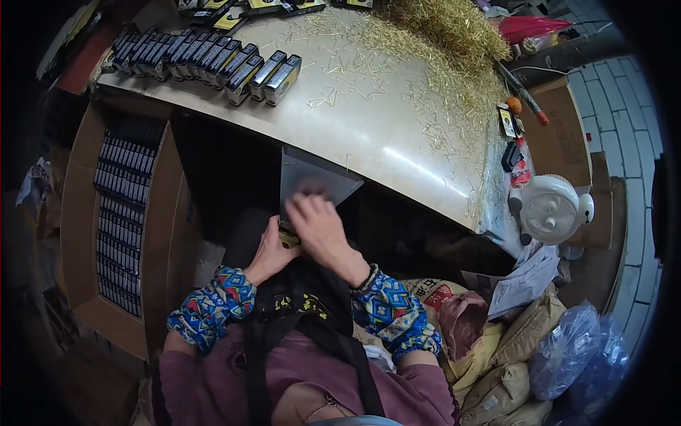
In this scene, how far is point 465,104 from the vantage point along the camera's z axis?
42.8 cm

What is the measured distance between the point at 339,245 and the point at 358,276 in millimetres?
62

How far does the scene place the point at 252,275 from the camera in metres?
0.360

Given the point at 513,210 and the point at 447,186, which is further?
the point at 513,210

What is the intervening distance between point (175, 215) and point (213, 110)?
301mm

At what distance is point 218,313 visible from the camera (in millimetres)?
303

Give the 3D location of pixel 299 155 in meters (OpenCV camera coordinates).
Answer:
(-0.060, -0.088, 0.346)

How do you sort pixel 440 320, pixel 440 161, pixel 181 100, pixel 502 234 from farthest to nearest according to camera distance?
pixel 440 320
pixel 502 234
pixel 440 161
pixel 181 100

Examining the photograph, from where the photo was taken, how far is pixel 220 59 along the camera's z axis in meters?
0.236

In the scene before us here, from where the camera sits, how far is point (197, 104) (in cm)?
27.8

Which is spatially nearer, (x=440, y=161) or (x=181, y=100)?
(x=181, y=100)

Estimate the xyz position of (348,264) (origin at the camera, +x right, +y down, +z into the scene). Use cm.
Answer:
(2.1, 9.2, 35.1)

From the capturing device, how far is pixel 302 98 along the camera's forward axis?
32.9cm

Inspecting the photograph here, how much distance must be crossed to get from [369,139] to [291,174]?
5.83 inches

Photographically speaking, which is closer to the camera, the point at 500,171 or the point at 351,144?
the point at 351,144

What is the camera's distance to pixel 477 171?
0.444m

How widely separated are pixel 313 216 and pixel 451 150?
1.064 ft

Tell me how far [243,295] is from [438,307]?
0.609m

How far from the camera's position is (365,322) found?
1.218 feet

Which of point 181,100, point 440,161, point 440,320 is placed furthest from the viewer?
point 440,320

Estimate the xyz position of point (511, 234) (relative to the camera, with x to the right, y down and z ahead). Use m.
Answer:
(0.525, 0.077, 0.491)

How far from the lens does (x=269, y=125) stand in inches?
12.37

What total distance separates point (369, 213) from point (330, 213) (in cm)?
79.1
